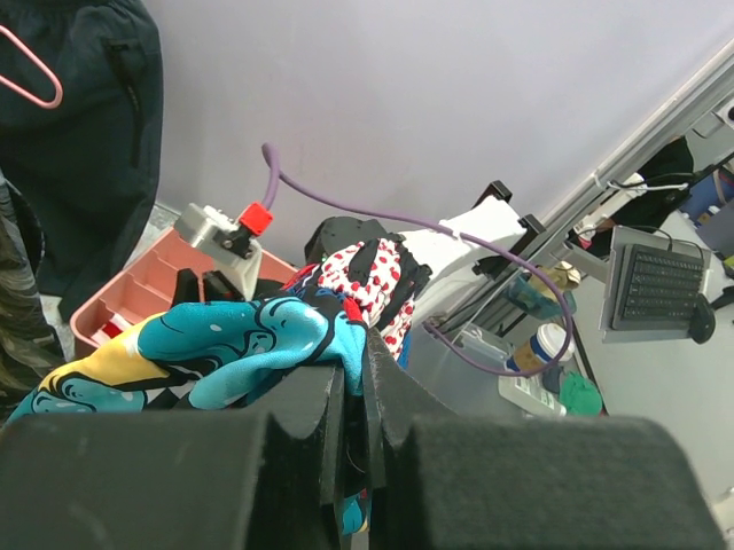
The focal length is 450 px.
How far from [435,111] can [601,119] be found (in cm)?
26.7

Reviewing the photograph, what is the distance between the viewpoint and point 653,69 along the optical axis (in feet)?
2.18

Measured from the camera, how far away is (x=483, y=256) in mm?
566

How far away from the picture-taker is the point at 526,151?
2.498ft

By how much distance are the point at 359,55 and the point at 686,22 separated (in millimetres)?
463

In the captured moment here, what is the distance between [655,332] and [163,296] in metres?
0.87

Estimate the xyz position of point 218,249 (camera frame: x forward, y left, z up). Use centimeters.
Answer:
(32.1, 9.9, 2.1)

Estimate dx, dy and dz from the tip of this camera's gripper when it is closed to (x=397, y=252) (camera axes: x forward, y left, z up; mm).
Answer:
(10, -15, 27)

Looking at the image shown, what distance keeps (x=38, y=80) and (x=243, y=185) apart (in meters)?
0.39

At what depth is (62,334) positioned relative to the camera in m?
0.59

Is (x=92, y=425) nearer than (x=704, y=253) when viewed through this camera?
Yes

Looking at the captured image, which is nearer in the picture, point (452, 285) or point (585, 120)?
point (452, 285)

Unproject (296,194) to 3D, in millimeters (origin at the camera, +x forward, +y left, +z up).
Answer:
(855, 117, 161)

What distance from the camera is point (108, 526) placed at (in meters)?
0.03

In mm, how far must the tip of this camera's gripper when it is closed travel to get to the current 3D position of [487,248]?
419

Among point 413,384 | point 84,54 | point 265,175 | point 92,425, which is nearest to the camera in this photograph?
point 92,425

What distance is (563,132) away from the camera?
28.91 inches

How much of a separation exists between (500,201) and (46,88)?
54.3 cm

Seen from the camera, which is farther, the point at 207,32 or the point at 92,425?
the point at 207,32

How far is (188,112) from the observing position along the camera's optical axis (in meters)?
0.77

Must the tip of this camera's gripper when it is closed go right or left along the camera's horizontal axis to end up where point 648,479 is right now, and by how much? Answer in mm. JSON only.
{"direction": "right", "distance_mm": 22}

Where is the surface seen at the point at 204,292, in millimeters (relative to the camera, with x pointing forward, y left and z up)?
(348, 119, -10)

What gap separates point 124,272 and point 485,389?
744mm

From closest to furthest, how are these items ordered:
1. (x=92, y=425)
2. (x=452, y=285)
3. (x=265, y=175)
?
1. (x=92, y=425)
2. (x=452, y=285)
3. (x=265, y=175)

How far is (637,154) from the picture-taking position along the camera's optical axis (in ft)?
2.42

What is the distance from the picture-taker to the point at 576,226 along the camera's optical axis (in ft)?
2.78

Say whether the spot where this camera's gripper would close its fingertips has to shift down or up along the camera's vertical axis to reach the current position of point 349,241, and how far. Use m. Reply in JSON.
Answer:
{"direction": "up", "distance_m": 0.047}
